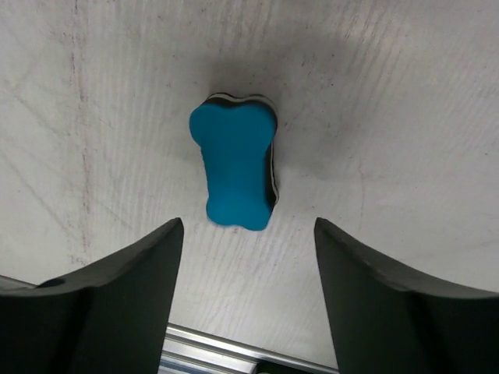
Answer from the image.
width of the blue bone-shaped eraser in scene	36 millimetres
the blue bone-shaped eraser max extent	71 millimetres
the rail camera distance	277 millimetres
